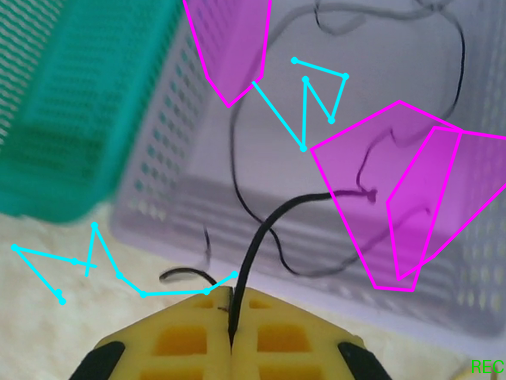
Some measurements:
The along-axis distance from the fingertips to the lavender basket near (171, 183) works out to 210mm.
